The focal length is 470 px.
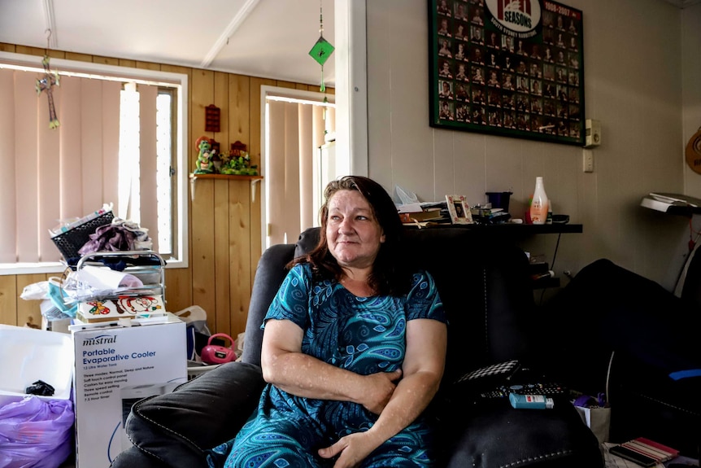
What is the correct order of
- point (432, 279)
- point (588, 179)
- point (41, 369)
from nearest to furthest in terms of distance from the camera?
point (432, 279) → point (41, 369) → point (588, 179)

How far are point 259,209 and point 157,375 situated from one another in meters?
2.10

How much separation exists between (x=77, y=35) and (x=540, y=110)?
2911 mm

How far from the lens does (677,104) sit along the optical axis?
10.4ft

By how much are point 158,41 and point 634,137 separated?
3157 millimetres

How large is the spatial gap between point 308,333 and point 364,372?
19 cm

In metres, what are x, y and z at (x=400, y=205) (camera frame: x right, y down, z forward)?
(0.21, -0.12, 1.96)

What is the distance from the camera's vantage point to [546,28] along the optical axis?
8.23 feet

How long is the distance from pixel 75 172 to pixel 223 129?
111cm

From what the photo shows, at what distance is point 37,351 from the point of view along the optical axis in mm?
2152

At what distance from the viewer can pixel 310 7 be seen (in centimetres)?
276

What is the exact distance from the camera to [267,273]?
5.35ft

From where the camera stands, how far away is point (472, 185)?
2.30 meters

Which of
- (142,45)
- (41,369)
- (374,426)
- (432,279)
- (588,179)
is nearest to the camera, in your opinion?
(374,426)

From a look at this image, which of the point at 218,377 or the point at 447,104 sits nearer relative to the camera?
the point at 218,377

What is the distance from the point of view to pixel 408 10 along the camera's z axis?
2113 mm

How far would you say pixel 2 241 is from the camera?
3172 mm

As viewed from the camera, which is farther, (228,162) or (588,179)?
(228,162)

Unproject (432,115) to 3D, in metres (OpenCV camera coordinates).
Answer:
(0.37, -0.54, 2.16)

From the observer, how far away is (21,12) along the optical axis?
9.03 ft

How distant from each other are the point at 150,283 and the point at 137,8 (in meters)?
1.58

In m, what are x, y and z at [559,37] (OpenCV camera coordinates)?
(1.13, -1.06, 2.56)
